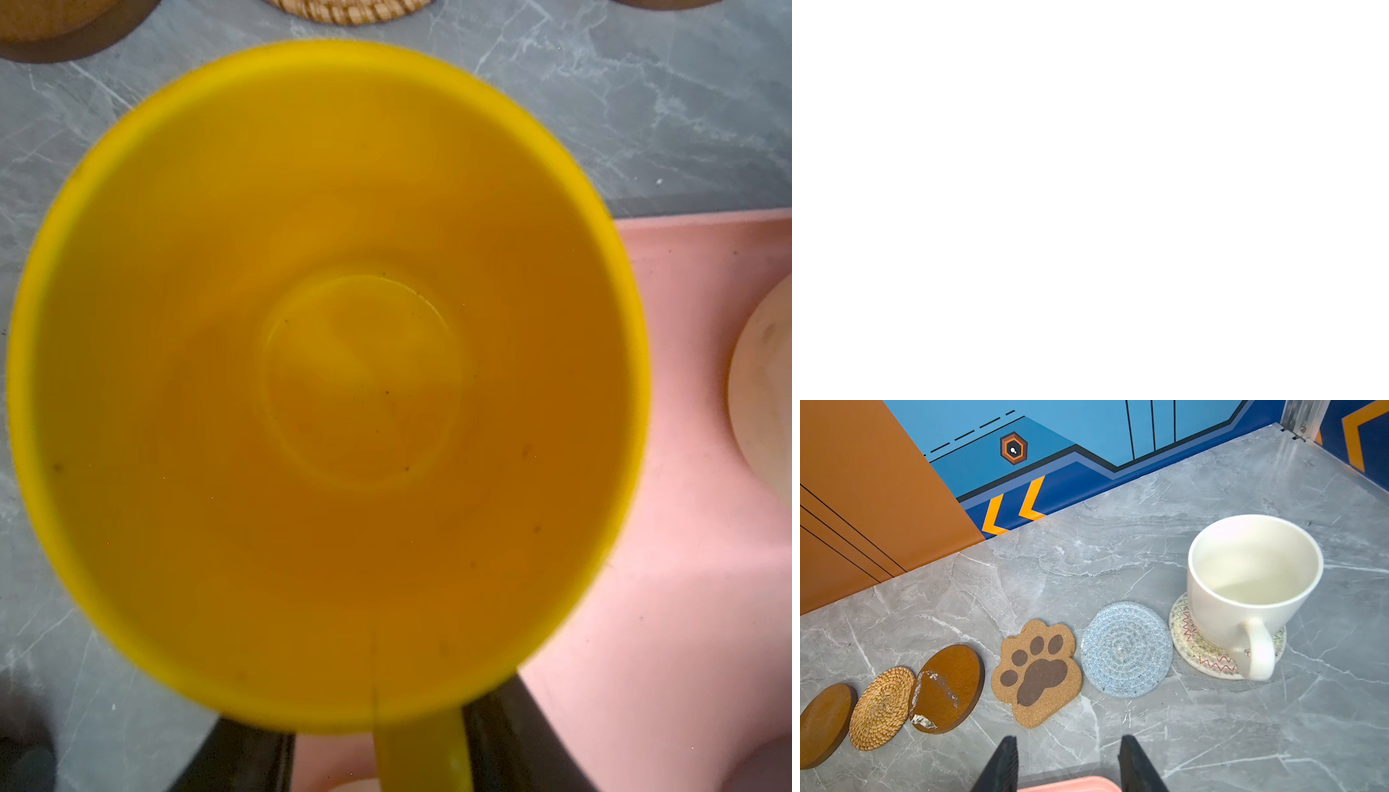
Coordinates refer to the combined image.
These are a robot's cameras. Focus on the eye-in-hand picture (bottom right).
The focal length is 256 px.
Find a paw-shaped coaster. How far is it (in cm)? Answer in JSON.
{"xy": [1036, 672], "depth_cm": 31.1}
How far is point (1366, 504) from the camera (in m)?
0.293
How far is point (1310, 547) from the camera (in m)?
0.177
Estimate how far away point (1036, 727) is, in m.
0.283
